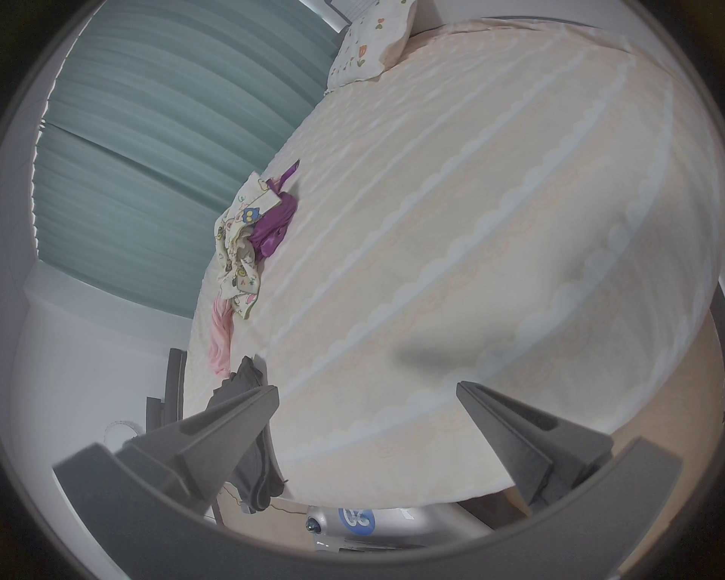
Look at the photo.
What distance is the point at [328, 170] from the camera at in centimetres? 33.7
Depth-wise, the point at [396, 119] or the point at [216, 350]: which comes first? point at [396, 119]
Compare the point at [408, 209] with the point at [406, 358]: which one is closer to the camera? point at [406, 358]
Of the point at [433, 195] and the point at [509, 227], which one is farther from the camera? point at [433, 195]
